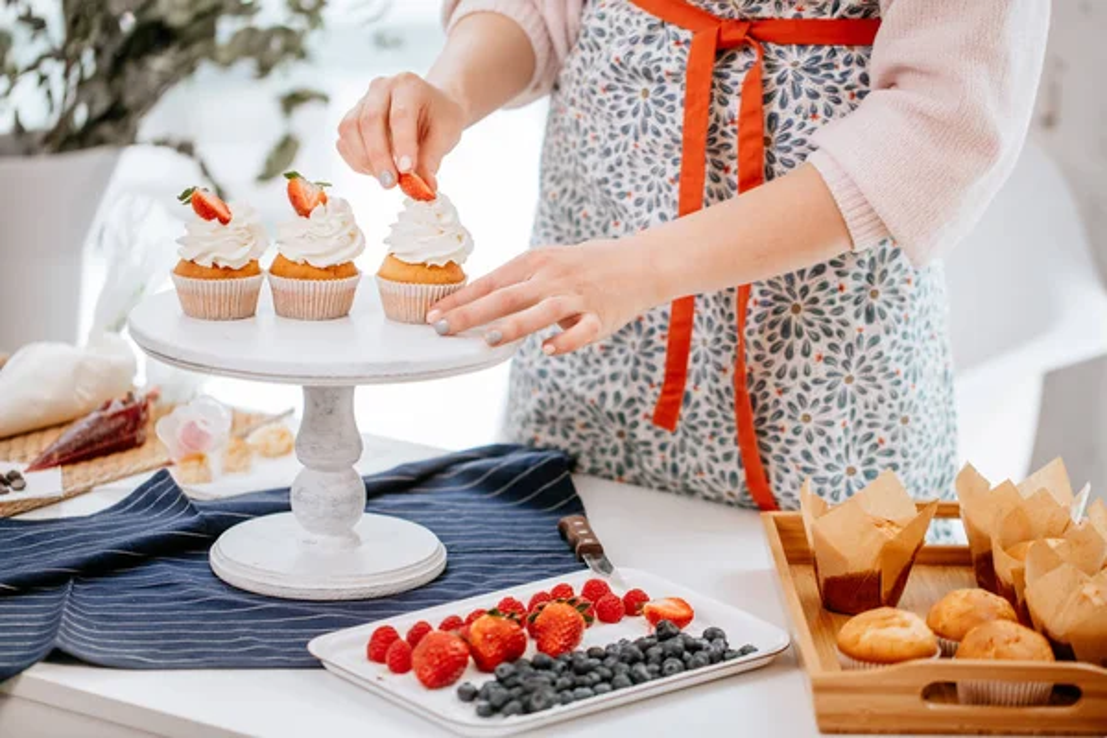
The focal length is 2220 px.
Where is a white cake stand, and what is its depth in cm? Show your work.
Location: (321, 440)
Endpoints: (266, 292), (362, 598)
Size in pixels = √((362 − 266)² + (598 − 292)²) = 321 px
Real size ≈ 23.0 cm
Depth = focal length × real size ÷ size in pixels = 2220 × 23.0 ÷ 321 = 159.1 cm
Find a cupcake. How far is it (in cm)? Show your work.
Location: (423, 255)
Endpoints: (408, 321), (434, 194)
Size in pixels = √((434 − 408)² + (321 − 194)²) = 130 px
Real size ≈ 9.7 cm
Depth = focal length × real size ÷ size in pixels = 2220 × 9.7 ÷ 130 = 165.6 cm
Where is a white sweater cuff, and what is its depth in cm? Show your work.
Location: (851, 203)
Endpoints: (818, 152), (875, 244)
Size in pixels = √((875 − 818)² + (244 − 152)²) = 108 px
Real size ≈ 8.0 cm
Depth = focal length × real size ÷ size in pixels = 2220 × 8.0 ÷ 108 = 164.4 cm
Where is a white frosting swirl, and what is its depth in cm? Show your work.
Location: (226, 238)
Endpoints: (178, 249), (264, 231)
Size in pixels = √((264 − 178)² + (249 − 231)²) = 88 px
Real size ≈ 6.6 cm
Depth = focal length × real size ÷ size in pixels = 2220 × 6.6 ÷ 88 = 166.5 cm
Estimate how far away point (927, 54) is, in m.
1.622
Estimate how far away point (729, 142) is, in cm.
176.4
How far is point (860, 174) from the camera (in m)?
1.625
